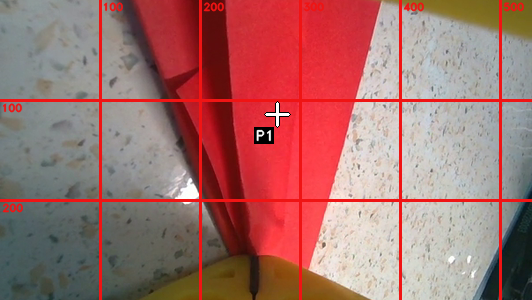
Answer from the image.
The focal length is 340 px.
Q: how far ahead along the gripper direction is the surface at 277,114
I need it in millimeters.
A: 9
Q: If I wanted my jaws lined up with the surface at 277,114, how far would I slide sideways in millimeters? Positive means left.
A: -5
